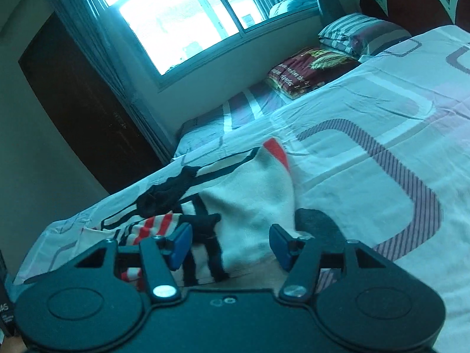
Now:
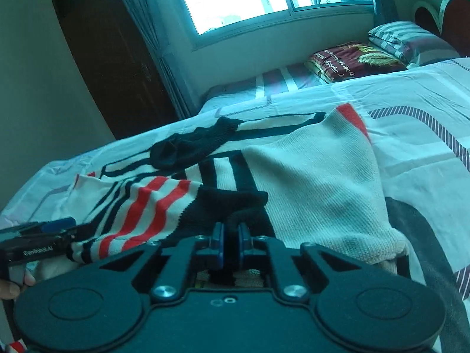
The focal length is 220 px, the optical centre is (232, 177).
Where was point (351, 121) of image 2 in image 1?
[273, 154]
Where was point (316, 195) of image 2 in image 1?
[245, 219]
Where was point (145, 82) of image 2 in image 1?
[121, 130]
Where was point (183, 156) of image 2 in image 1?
[161, 204]
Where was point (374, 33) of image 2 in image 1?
[324, 35]
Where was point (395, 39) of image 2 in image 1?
[342, 35]
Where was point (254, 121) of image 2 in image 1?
[208, 166]
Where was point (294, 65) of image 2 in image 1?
[256, 85]
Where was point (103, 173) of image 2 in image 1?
[103, 226]
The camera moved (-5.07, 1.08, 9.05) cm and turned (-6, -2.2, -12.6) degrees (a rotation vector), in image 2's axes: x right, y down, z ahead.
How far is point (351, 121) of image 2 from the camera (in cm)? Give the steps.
Same point in image 1: (273, 154)
Lens distortion: too large to triangulate
Estimated depth ≈ 20.9 cm
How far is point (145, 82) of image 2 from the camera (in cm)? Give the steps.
Same point in image 1: (121, 130)
Lens distortion: too large to triangulate
Estimated depth ≈ 178.2 cm
